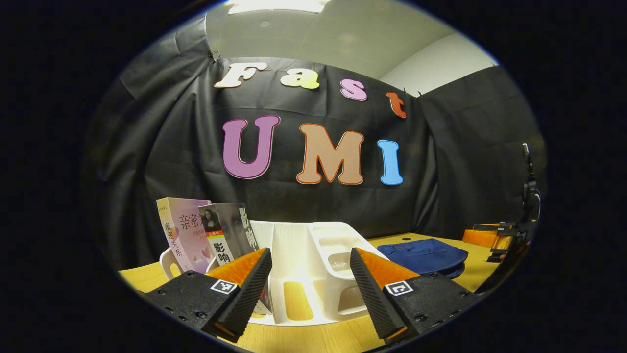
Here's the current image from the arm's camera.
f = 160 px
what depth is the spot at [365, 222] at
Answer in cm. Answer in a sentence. The z-distance from the camera to the spot at [365, 222] is 76.5 centimetres.
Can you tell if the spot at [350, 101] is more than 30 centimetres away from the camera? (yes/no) Yes.
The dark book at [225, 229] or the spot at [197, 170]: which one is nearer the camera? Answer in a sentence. The nearer to the camera, of the dark book at [225, 229] and the spot at [197, 170], is the dark book at [225, 229].
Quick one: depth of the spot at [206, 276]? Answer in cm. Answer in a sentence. The camera is separated from the spot at [206, 276] by 6.2 centimetres.
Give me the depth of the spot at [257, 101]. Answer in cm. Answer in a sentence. The camera sees the spot at [257, 101] at a depth of 63.9 centimetres.
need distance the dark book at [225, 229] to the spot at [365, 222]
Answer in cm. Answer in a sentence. Going straight from the dark book at [225, 229] to the spot at [365, 222] covers 74.0 centimetres.
